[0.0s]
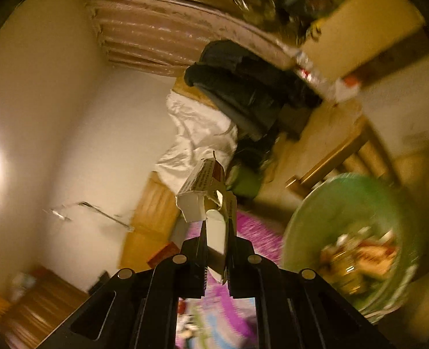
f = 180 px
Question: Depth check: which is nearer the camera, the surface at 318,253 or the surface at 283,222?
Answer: The surface at 318,253

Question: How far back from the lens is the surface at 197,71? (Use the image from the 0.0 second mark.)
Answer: 1.042 metres

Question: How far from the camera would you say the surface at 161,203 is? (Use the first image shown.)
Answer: 2.155 metres

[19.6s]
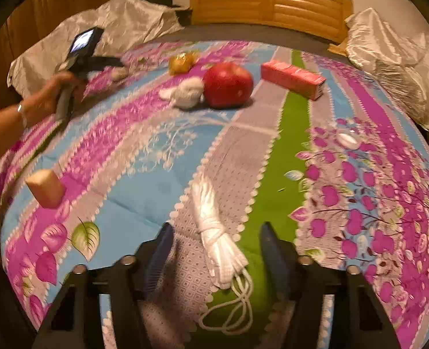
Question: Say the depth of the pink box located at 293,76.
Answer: 0.270 metres

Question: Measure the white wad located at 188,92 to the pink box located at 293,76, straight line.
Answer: 0.201 metres

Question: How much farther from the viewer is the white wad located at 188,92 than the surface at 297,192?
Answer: 0.073 metres

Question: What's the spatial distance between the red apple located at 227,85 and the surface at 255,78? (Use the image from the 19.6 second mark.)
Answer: 0.158 metres

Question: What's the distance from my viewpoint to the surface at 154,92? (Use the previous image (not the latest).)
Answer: 2.204 metres

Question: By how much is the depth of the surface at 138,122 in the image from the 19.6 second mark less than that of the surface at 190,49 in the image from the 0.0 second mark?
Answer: 1.139 metres

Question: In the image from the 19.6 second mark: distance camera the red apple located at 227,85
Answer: 0.214 metres

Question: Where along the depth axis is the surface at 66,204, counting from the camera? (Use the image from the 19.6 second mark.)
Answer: 0.152 metres

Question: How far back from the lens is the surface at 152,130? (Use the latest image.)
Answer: 0.214 metres

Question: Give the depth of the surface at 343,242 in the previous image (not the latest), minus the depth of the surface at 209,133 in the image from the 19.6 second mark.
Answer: 0.073 metres

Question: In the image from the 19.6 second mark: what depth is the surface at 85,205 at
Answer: 0.151 metres

